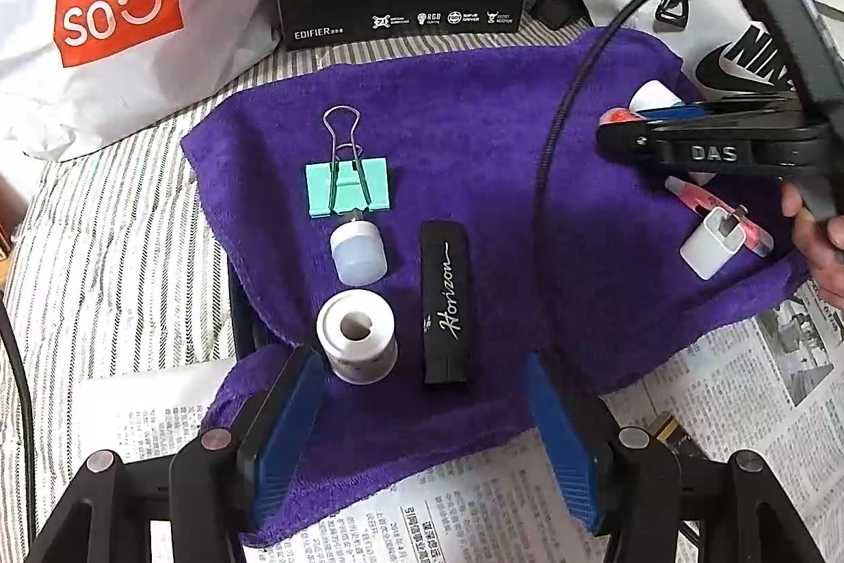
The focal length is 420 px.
Comparing the purple towel and the black Horizon bar, the smaller distance from the camera belongs to the black Horizon bar.
The distance from the small white bottle at (358,250) to the purple towel at (471,122) is 0.13 m.
From the image, the width of the black Horizon bar is estimated at 0.02 m.
From the camera's viewpoint, the closer of the white tape roll and the green binder clip is the white tape roll.
